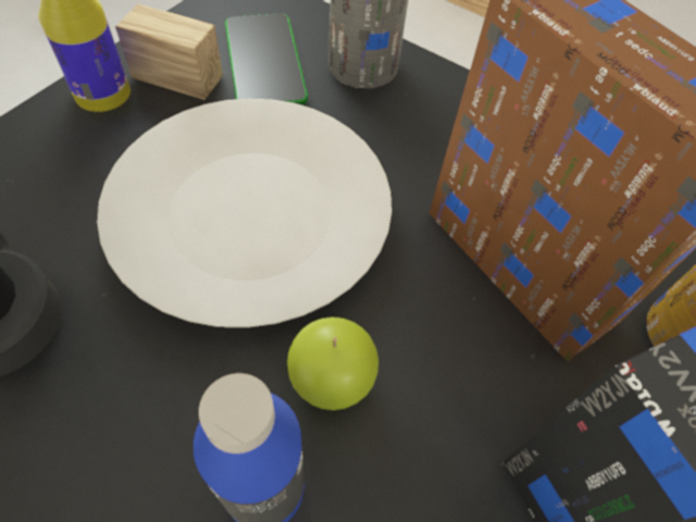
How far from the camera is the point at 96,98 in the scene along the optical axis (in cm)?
53.0

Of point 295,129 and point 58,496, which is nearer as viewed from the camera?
point 58,496

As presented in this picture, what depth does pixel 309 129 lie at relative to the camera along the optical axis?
52.1cm

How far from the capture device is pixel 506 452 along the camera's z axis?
0.39 m

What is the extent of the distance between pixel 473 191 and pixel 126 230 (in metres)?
0.28

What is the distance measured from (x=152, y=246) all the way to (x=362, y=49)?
270 mm

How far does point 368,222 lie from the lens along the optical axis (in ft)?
1.53

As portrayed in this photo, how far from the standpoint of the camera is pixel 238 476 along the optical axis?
0.817ft

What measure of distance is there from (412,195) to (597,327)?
19.9cm

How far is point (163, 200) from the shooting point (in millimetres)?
481

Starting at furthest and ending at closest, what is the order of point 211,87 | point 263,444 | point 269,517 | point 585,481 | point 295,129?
point 211,87 > point 295,129 > point 269,517 > point 585,481 > point 263,444

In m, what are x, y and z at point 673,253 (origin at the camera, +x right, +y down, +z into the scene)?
(0.177, -0.004, 0.305)

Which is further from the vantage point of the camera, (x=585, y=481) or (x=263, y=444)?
(x=585, y=481)

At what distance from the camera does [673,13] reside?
1.84 m

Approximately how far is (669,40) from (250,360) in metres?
0.33

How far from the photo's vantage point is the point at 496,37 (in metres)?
0.34

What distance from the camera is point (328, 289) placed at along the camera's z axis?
1.394 ft

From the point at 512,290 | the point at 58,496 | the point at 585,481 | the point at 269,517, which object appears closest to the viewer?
the point at 585,481

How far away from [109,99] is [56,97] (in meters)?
0.06

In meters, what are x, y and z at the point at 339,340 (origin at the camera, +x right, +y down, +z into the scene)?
(-0.005, 0.052, 0.363)

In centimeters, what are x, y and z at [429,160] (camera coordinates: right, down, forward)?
(7.7, -9.5, 53.1)

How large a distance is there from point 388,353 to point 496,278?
110mm

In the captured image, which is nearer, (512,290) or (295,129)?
(512,290)
